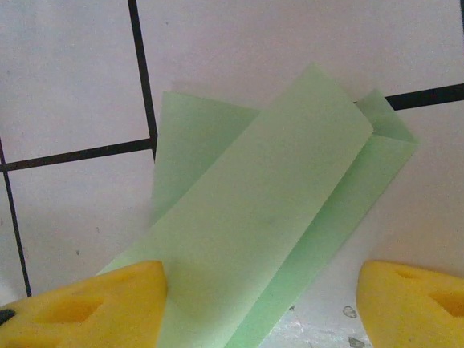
You're looking through the wrist camera. How would you move to aim straight at the green paper at (265, 227), in centimeters? right: 0.0 centimeters, up: 1.2 centimeters
Along the direction of approach, how far does the green paper at (265, 227) lie ahead of the tips, in centimeters? ~0.7 centimeters
